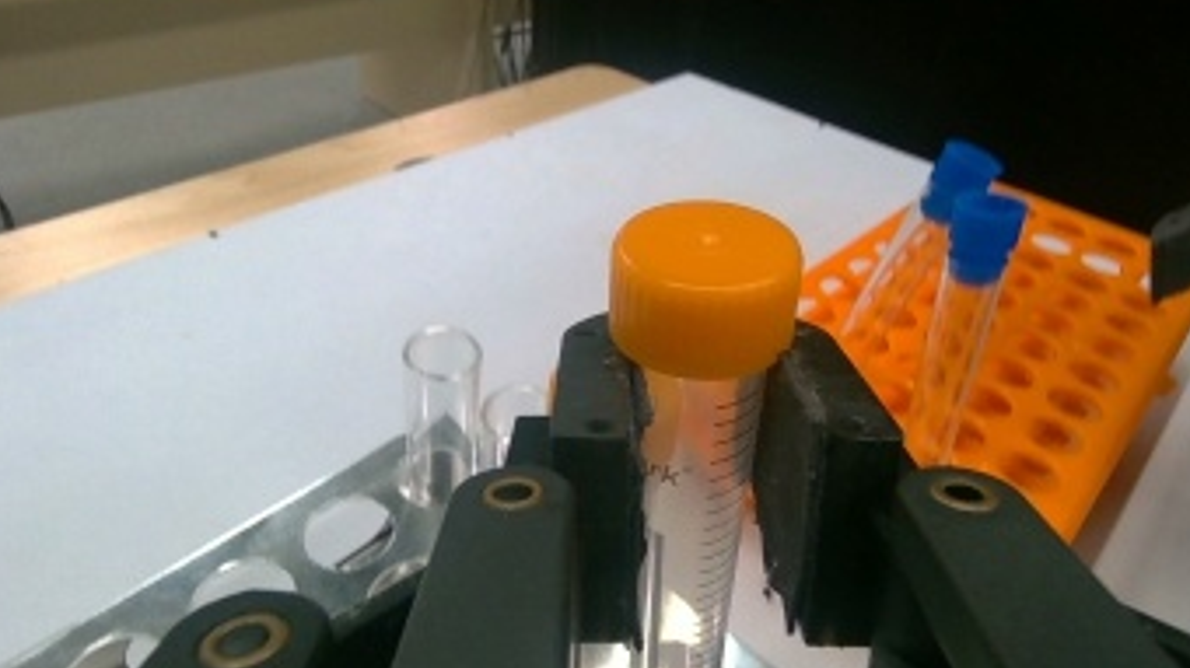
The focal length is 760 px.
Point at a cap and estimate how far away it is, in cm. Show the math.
Location: (992, 215)
Endpoints: (967, 281), (996, 195)
Apparent size = √((996 - 967)² + (281 - 195)²) = 91 px
Physical size ≈ 2.1 cm
Depth = focal length · physical size / apparent size = 760 · 2.1 / 91 = 17.5 cm
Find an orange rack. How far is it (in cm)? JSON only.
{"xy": [1083, 340], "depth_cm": 28.1}
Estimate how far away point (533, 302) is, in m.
0.353
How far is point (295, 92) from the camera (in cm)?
189.3
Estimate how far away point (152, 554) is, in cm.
23.1
